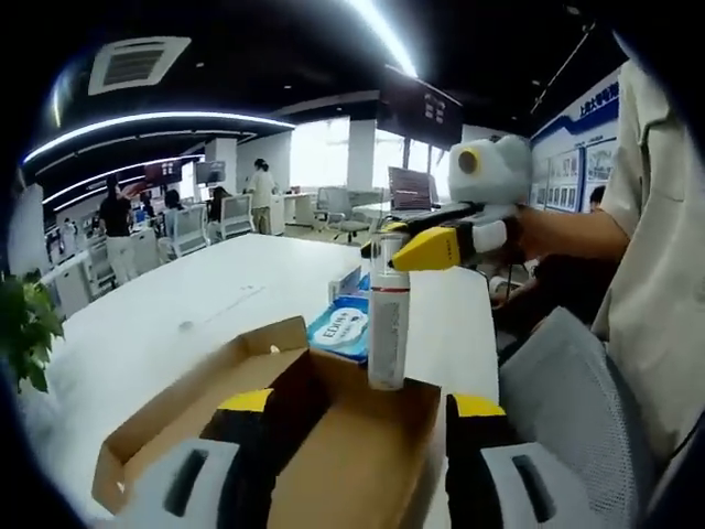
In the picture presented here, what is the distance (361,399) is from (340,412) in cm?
4.0

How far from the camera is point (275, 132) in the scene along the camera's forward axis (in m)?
4.344

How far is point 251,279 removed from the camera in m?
0.624

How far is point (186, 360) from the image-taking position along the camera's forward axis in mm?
308

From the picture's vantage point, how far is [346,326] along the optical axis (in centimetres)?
37.2

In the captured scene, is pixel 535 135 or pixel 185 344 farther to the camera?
pixel 535 135

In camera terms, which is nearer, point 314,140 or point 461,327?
point 461,327

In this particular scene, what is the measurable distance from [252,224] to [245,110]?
8.668 ft

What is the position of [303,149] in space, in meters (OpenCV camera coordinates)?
(-1.310, -3.003, 4.319)

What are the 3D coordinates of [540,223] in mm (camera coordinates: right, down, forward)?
(196, -70, 195)

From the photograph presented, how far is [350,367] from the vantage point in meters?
0.238

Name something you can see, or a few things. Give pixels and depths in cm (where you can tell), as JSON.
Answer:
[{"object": "white spray bottle", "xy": [388, 320], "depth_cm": 15.9}, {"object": "open cardboard shoe box", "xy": [166, 413]}, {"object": "white table", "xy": [154, 331]}]

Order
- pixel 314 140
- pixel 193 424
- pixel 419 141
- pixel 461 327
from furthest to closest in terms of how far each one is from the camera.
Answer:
pixel 314 140, pixel 419 141, pixel 461 327, pixel 193 424

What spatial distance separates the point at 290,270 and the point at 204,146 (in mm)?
6160

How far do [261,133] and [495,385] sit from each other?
245.87 inches

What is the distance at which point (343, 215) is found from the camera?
293.9cm

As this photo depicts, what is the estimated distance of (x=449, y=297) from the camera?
0.573 meters

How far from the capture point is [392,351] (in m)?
0.163
